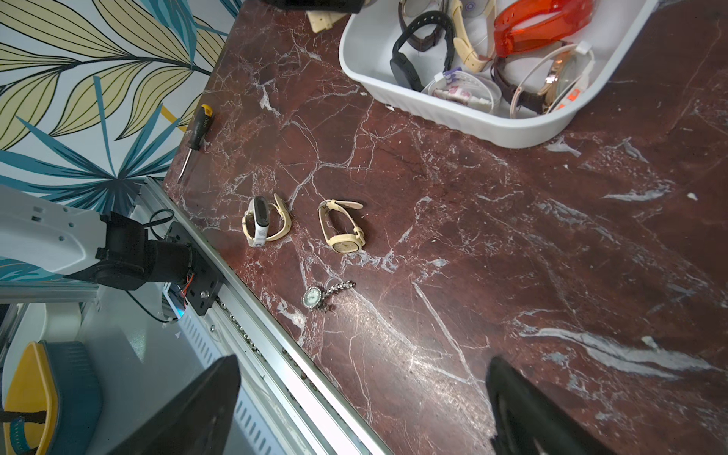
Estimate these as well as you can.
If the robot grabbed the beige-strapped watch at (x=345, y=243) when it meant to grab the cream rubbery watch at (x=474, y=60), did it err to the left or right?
left
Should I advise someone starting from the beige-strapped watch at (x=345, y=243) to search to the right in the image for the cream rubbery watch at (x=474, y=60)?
yes
